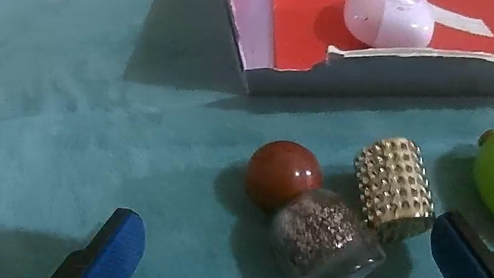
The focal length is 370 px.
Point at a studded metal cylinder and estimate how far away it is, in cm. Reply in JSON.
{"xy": [392, 176], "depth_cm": 11.6}
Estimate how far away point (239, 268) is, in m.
0.115
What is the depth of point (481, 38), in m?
0.194
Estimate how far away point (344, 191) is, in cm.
13.4
